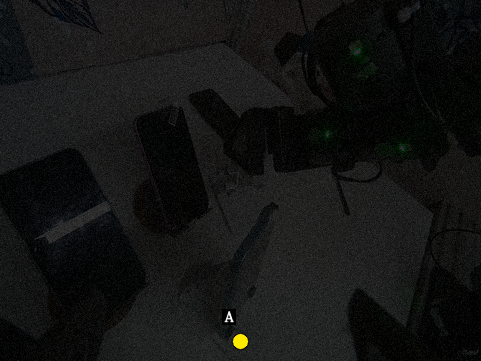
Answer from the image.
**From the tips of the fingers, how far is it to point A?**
About 25.1 cm

